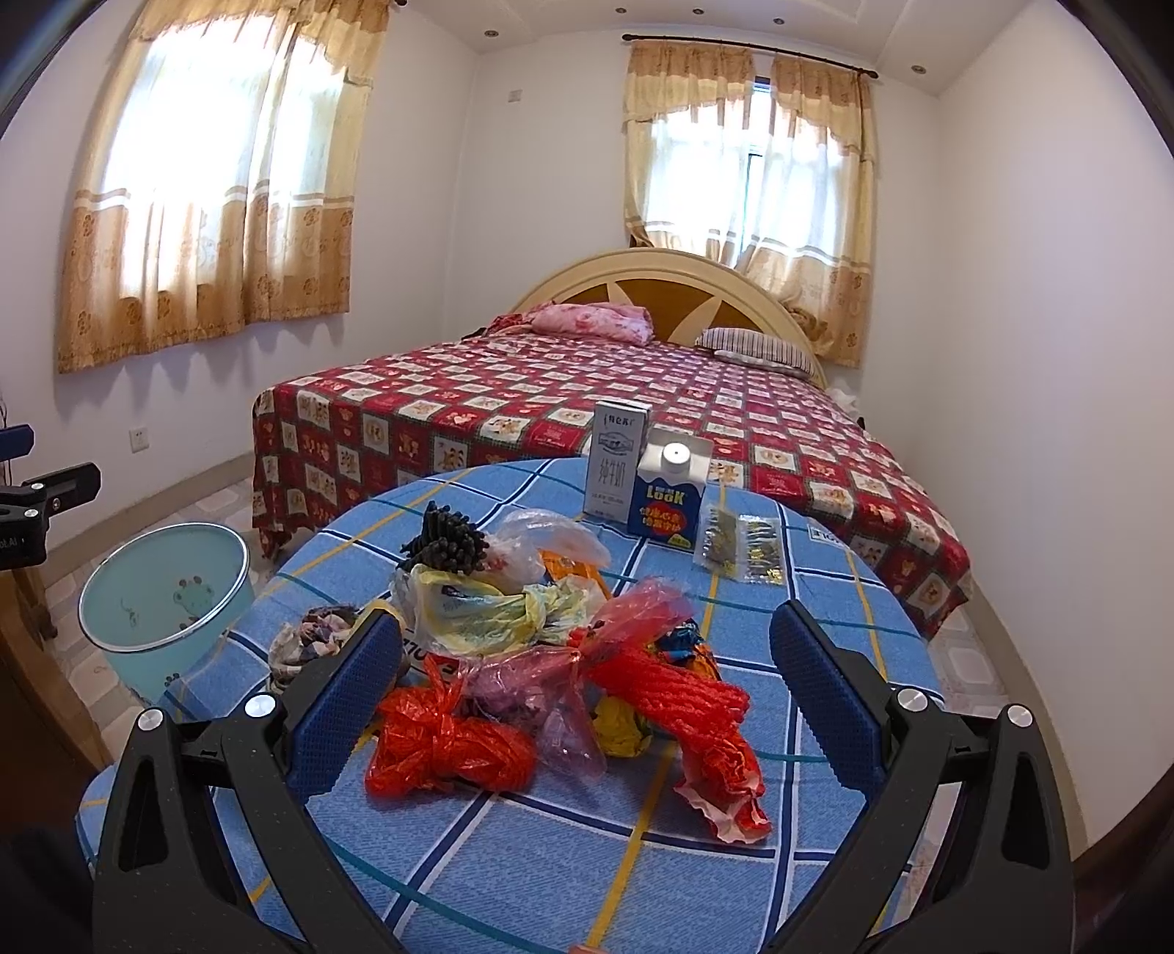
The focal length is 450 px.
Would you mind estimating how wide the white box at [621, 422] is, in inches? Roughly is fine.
2 in

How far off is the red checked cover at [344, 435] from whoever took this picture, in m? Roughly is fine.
0.93 m

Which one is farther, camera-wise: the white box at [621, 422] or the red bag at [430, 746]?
The white box

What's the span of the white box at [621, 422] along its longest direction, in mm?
133 mm

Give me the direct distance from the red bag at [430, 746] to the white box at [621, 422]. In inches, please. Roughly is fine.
14 in

